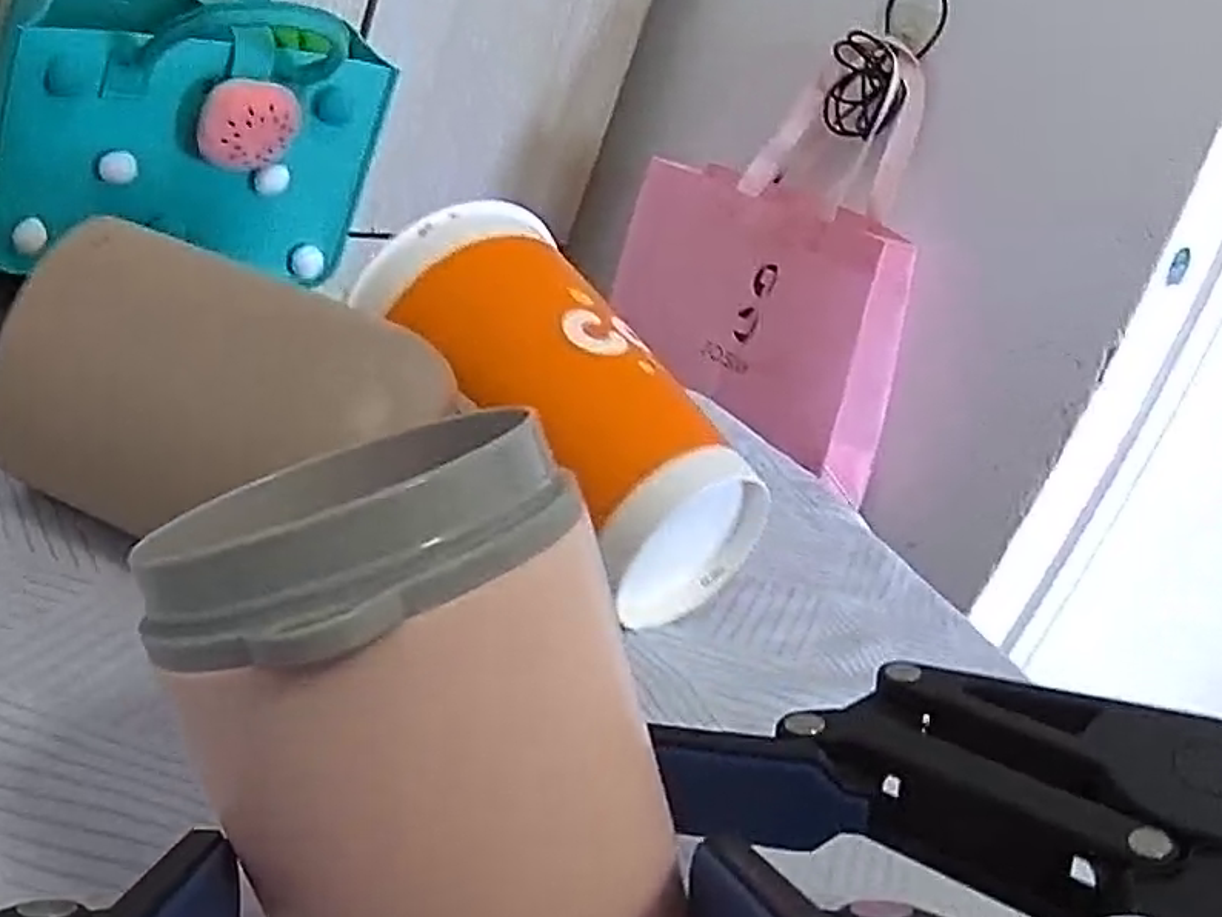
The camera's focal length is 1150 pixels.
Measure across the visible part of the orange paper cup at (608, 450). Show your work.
Real span ≈ 15.4 cm
Edge pixels: (415, 221), (722, 586)
Apparent span = sqrt((722 - 415)^2 + (586 - 221)^2) = 477 px
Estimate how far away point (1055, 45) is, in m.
0.780
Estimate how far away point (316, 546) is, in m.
0.123
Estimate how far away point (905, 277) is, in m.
0.885
